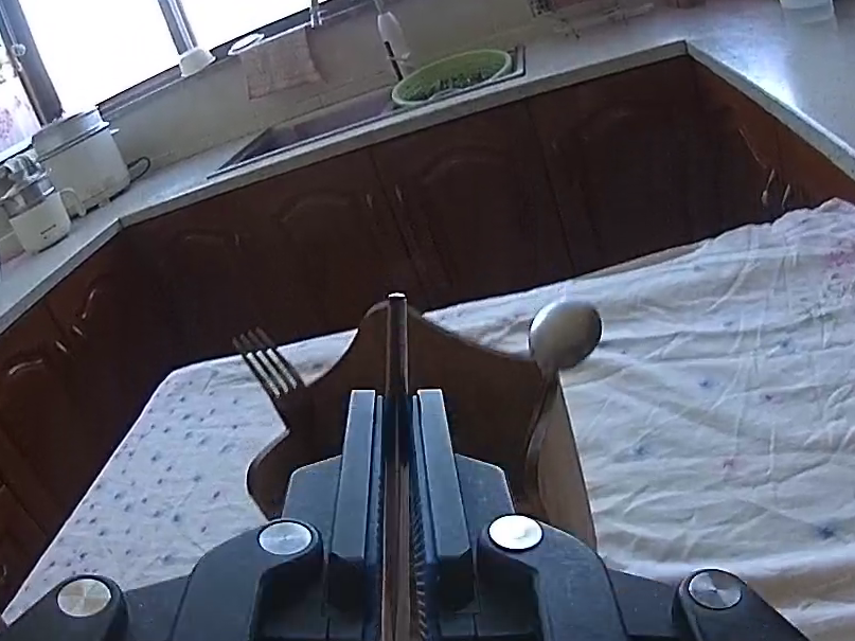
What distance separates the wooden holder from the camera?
Approximately 0.302 meters.

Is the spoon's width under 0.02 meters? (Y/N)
N.

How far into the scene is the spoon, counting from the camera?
Approximately 0.287 meters.

